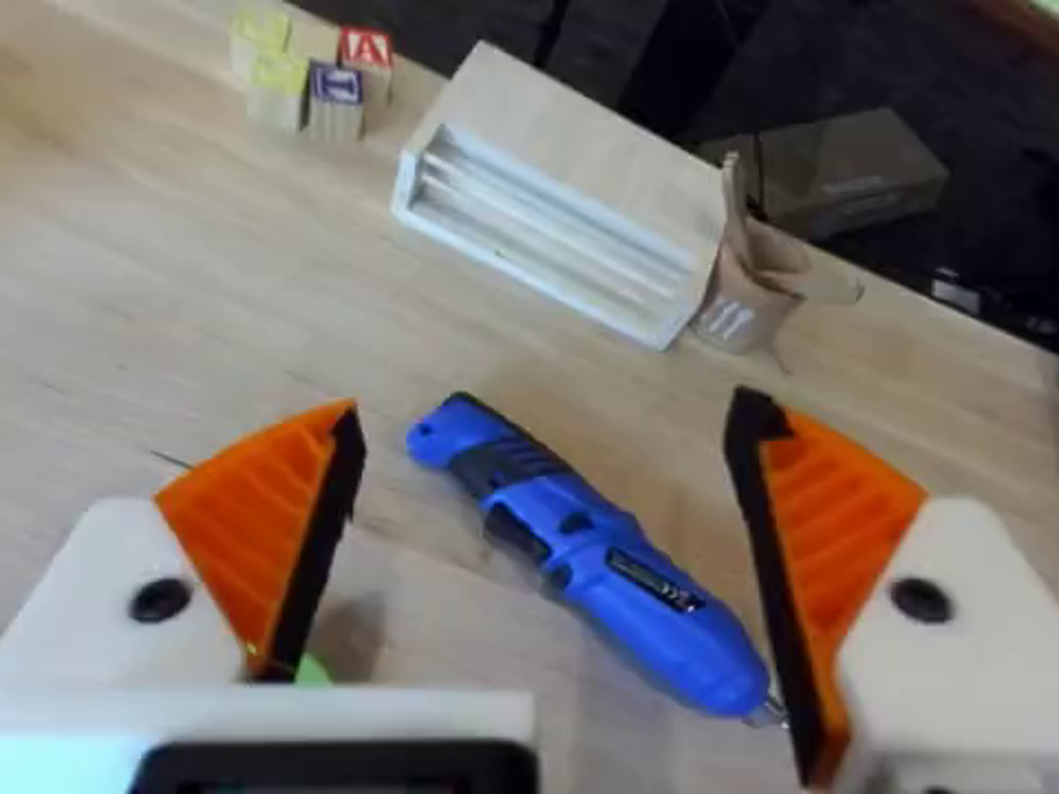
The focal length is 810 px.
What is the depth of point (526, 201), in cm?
47.9
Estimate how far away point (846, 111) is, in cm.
244.3
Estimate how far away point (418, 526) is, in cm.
40.7
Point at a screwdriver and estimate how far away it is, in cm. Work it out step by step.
Position in the image: (592, 550)
Opposite edges: (437, 408), (766, 722)
Span in pixels = sqrt((766 - 437)^2 + (722 - 408)^2) = 455 px
True span ≈ 22.4 cm
Depth = focal length * true span / span in pixels = 810 * 22.4 / 455 = 39.9 cm
